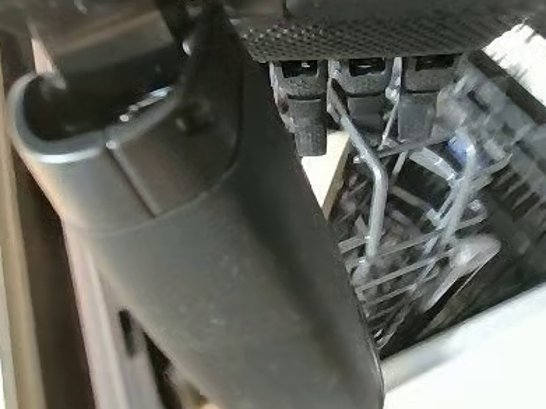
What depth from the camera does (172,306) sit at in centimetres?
7.8

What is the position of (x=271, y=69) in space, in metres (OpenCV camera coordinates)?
(0.000, -0.032, 0.103)

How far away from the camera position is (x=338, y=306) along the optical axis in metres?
0.090

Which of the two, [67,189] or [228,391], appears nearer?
[67,189]

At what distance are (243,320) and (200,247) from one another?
0.020 meters

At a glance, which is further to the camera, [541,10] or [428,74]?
[428,74]

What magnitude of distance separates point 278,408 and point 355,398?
0.019m

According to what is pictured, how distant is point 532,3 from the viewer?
0.205 feet

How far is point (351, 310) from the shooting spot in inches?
3.69

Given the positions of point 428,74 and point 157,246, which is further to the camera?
point 428,74

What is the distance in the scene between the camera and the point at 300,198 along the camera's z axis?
0.259ft

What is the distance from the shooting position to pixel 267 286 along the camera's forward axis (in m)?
0.077

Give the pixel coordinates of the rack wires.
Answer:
(425, 238)

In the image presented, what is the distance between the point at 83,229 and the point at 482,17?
73mm

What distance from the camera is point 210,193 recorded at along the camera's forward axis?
0.215ft

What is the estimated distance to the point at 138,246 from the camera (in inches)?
2.72

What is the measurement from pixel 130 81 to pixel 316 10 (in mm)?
29

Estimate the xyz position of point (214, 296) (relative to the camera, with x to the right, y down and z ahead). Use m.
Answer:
(-0.010, 0.016, 0.075)
